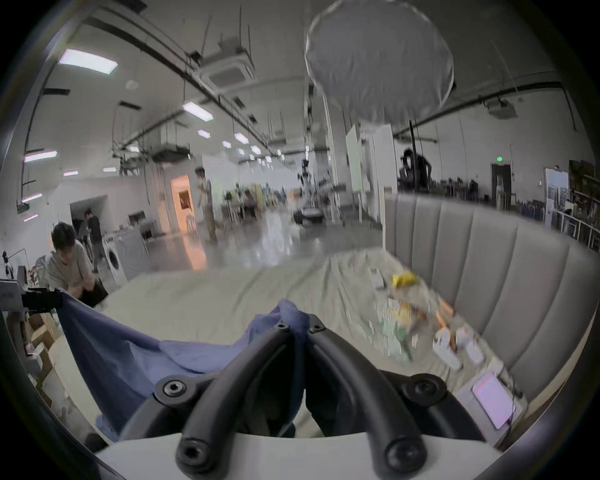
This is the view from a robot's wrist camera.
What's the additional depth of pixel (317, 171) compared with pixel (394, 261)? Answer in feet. 21.2 ft
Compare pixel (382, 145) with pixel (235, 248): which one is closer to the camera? pixel (382, 145)
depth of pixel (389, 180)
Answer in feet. 8.1 ft
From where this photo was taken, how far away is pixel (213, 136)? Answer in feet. 20.9 ft
